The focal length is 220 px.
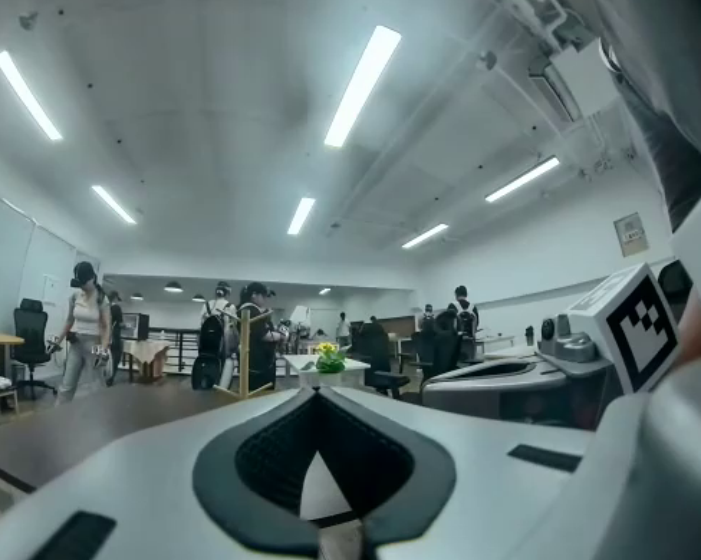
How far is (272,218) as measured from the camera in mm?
4706

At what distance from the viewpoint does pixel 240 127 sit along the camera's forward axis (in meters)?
2.367

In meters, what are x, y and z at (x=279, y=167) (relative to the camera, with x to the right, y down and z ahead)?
(-1.133, -1.905, 3.262)

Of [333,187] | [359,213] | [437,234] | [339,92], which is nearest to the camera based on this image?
[339,92]

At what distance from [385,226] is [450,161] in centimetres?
218.4

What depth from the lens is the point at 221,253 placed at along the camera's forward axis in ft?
14.002

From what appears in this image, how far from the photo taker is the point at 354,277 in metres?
5.679

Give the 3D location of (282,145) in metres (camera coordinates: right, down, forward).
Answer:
(-0.949, -2.015, 2.824)

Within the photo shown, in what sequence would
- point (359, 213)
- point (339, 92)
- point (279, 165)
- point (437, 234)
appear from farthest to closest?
1. point (437, 234)
2. point (359, 213)
3. point (279, 165)
4. point (339, 92)

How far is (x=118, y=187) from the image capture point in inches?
97.93

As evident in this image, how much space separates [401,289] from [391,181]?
141.58 inches

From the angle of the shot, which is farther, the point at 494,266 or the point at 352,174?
the point at 494,266

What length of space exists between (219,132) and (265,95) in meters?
0.924

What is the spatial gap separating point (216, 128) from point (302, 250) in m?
3.266

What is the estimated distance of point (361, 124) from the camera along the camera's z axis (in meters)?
2.589

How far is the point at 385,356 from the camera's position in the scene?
2776 mm

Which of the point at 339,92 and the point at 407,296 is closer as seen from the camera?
the point at 339,92

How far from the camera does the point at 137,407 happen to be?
446 mm

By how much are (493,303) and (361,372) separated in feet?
13.844

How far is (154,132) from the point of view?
196.3 cm

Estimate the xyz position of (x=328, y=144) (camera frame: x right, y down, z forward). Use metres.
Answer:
(-0.187, -1.379, 1.999)

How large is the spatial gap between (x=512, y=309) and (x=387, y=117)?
4313 millimetres
